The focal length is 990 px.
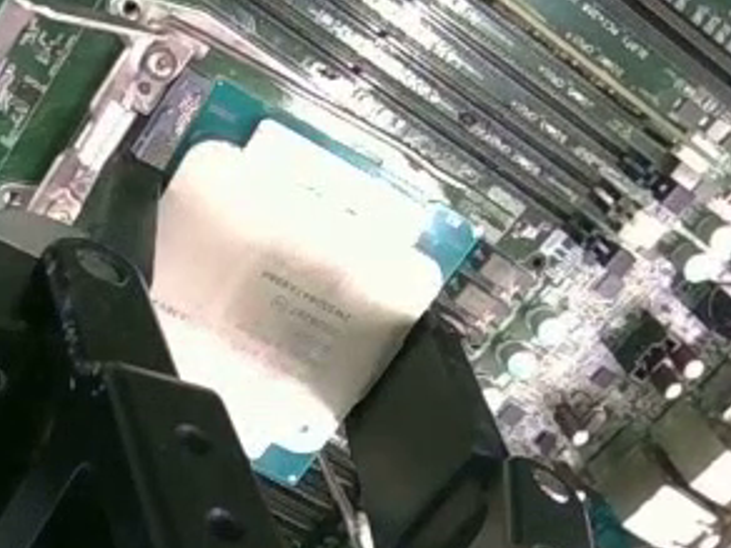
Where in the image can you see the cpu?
[289, 299]

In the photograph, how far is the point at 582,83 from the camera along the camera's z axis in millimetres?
259

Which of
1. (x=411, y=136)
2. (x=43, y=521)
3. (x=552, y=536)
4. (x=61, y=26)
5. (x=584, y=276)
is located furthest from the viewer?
(x=584, y=276)

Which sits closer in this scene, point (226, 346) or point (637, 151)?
point (226, 346)

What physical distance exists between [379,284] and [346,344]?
1.0 centimetres

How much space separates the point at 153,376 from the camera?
9.0cm

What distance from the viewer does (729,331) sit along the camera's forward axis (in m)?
0.28

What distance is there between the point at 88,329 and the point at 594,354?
221 mm

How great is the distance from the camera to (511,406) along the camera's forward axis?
29.9 centimetres

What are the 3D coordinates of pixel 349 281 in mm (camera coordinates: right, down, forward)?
(-3, 1, 146)

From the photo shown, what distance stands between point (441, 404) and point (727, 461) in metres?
0.17

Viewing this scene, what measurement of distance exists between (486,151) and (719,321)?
8.1 centimetres

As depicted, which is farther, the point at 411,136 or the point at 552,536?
the point at 411,136

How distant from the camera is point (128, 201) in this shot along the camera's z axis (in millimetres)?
134

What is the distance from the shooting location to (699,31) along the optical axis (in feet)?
0.83

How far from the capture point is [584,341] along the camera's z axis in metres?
0.29

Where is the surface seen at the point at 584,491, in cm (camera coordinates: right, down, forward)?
(6.6, 6.7, 31.4)

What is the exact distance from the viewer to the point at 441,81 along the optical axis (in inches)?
9.95
